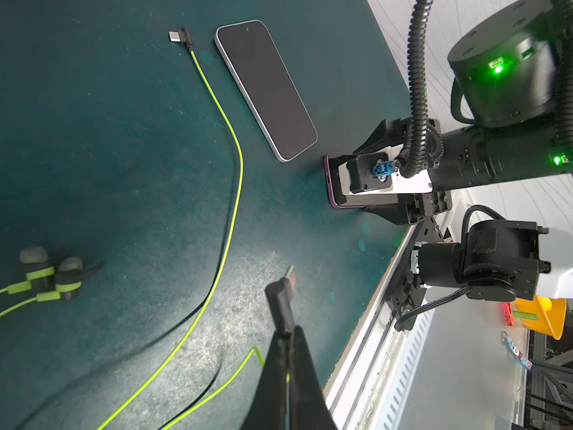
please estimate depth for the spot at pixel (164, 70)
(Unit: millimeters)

214 mm, roughly.

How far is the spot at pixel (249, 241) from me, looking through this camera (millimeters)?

241 mm.

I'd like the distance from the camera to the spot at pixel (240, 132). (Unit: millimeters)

I'd say 251 mm.

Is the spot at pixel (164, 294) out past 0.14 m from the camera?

Yes

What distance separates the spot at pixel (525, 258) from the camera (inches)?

11.2 in.

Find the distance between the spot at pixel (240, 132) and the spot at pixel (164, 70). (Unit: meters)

Straight line: 0.084 m.

